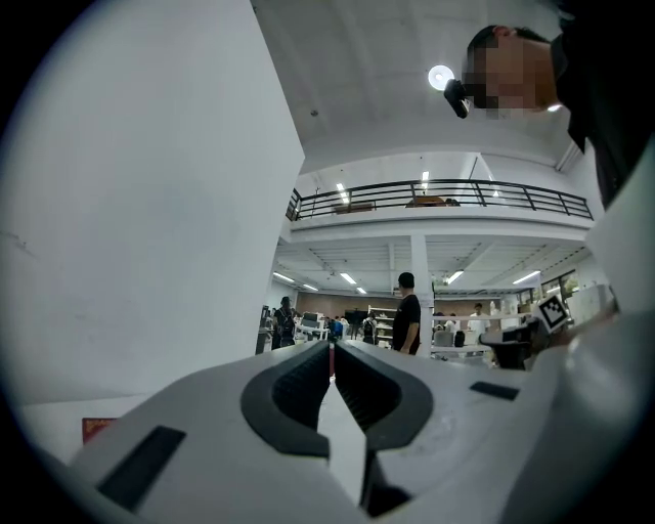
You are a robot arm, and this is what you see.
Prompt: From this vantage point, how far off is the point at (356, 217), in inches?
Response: roughly 102.4 in

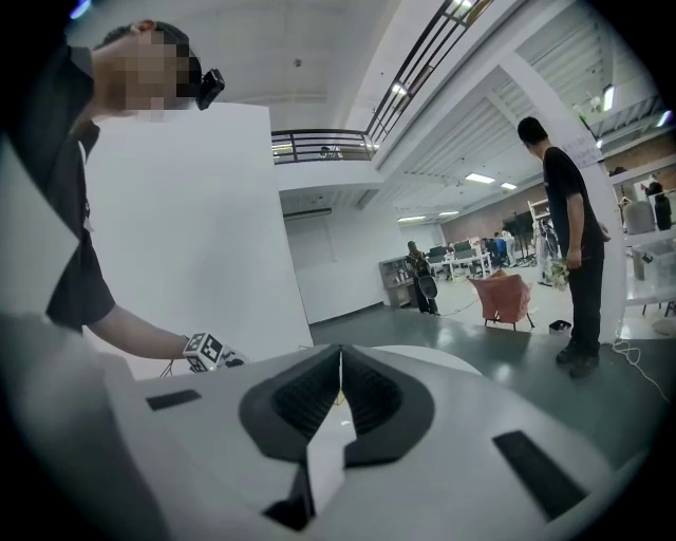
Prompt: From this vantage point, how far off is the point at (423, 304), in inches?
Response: roughly 123.0 in

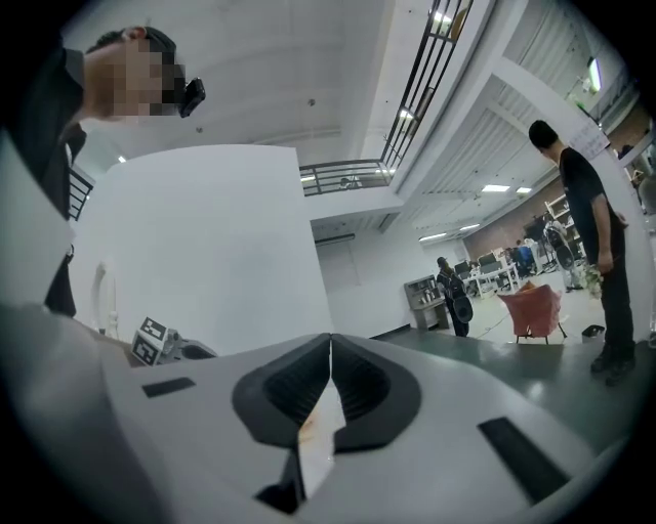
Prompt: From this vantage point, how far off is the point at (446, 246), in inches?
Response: roughly 223.1 in

